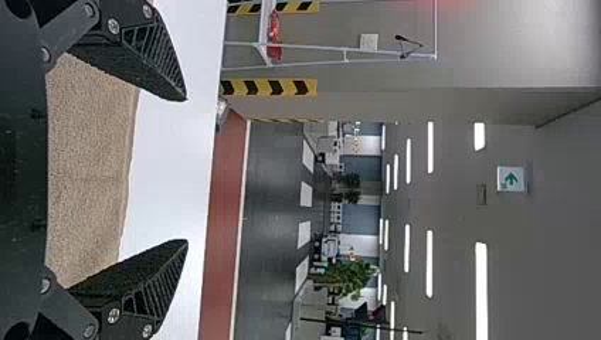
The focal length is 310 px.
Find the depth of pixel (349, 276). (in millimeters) Around 8541 millimeters.
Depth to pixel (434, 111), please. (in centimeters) Around 250.5 centimeters.
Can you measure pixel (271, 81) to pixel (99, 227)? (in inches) Around 81.6 inches.
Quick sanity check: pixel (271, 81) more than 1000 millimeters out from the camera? Yes.
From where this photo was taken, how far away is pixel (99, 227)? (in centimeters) Around 31.5 centimeters.
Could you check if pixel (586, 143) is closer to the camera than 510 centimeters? Yes.
